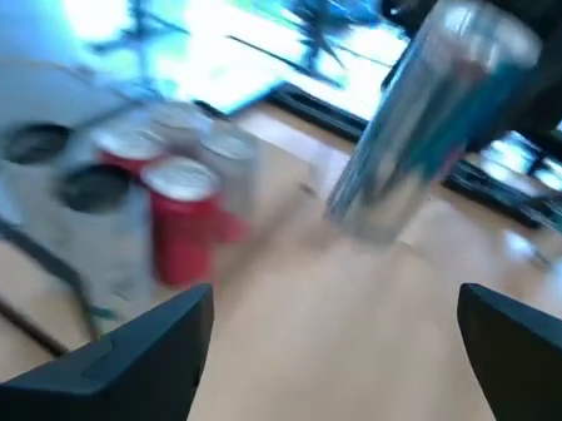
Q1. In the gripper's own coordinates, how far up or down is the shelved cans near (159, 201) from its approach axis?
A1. 3.5 centimeters down

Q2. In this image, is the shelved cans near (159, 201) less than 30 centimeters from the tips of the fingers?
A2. yep

